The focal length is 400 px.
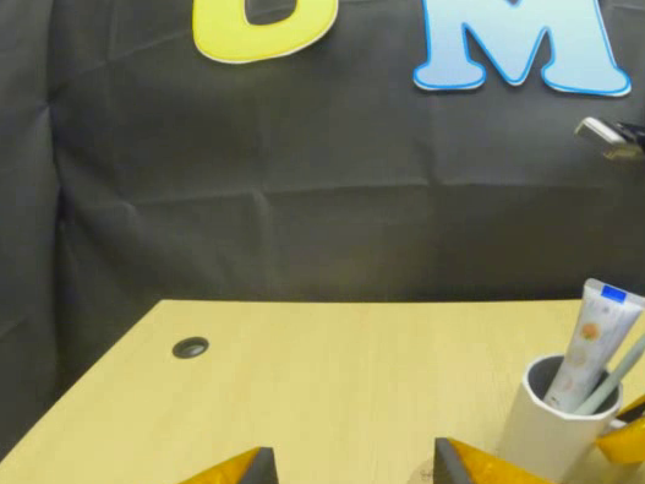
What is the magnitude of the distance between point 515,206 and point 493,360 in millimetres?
327

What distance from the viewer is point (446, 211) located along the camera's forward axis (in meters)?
0.650

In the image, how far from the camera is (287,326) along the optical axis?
1.872 feet

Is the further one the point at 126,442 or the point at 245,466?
the point at 126,442

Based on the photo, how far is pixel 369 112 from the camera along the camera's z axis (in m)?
0.641

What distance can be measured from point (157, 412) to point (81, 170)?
66.7 cm

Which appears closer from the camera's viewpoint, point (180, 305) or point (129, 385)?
point (129, 385)

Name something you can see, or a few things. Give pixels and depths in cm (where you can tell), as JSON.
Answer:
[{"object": "tube", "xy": [591, 333]}, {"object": "light wooden table", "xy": [300, 385], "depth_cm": 43.2}, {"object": "cup", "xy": [542, 434], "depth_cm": 20.6}]

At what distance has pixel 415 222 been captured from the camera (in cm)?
67.0

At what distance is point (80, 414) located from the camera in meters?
0.383

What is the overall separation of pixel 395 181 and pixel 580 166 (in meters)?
0.339

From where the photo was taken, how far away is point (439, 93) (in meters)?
0.602

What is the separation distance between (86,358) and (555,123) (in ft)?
3.912

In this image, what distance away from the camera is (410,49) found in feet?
1.947

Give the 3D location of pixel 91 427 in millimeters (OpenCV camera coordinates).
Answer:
(-292, 246, 363)

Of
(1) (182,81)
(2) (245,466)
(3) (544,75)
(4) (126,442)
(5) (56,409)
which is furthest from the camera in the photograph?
(1) (182,81)

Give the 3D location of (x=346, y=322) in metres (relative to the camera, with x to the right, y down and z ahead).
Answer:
(0.036, 0.136, 0.564)

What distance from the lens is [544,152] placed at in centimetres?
57.7
